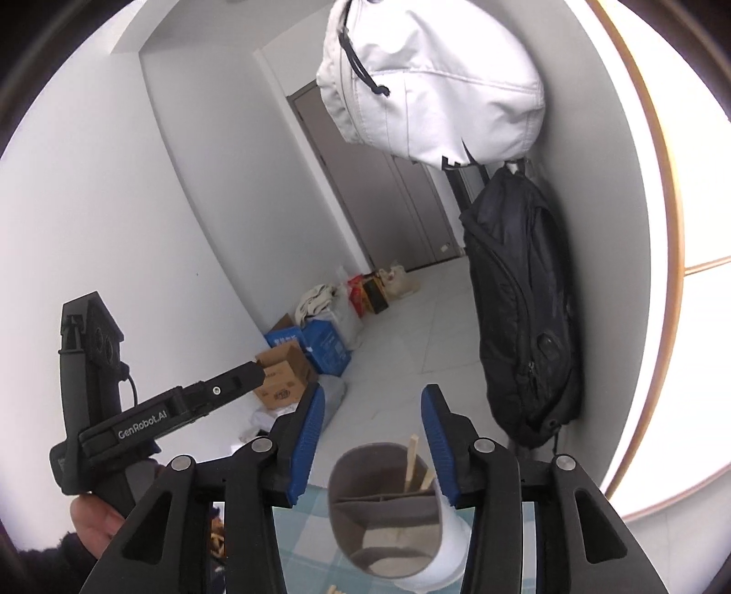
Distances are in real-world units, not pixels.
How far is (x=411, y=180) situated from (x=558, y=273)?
212.4cm

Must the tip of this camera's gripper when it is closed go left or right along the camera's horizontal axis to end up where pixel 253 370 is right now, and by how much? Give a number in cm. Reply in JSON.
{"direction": "left", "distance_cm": 8.3}

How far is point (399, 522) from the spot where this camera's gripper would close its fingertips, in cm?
18.5

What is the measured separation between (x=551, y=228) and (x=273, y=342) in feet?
4.519

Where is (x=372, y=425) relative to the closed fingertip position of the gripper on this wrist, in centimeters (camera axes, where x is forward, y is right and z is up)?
(95.2, -0.8, -40.0)

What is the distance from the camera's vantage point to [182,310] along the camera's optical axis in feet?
3.334

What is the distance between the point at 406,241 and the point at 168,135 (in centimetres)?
204.6

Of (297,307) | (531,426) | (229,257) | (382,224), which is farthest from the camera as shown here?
(382,224)

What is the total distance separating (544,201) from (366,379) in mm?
1220

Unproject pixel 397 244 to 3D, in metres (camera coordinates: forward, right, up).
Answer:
(2.466, 0.209, 0.653)

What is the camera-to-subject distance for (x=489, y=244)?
304 millimetres

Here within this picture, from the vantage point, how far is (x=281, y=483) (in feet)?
0.218

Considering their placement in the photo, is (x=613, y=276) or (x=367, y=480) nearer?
(x=613, y=276)

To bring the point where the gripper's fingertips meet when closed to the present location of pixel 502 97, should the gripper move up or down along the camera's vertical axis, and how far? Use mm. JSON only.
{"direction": "up", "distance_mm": 216}

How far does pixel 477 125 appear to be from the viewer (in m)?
0.203

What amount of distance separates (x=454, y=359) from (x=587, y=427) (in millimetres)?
892

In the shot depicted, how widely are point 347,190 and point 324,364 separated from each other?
163.6cm

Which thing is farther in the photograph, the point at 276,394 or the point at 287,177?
the point at 287,177

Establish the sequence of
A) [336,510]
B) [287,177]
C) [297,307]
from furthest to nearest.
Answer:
[287,177], [297,307], [336,510]

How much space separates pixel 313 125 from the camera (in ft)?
6.683

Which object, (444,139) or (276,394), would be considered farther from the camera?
(276,394)

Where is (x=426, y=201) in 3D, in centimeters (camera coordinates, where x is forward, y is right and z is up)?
(217.2, 44.0, 96.0)

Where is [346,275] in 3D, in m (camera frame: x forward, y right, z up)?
(2.312, -0.226, 0.342)

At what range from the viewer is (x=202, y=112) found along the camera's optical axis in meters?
1.175

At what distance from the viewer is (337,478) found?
0.774 feet

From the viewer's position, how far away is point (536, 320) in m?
0.291

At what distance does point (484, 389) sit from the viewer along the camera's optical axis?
0.977 metres
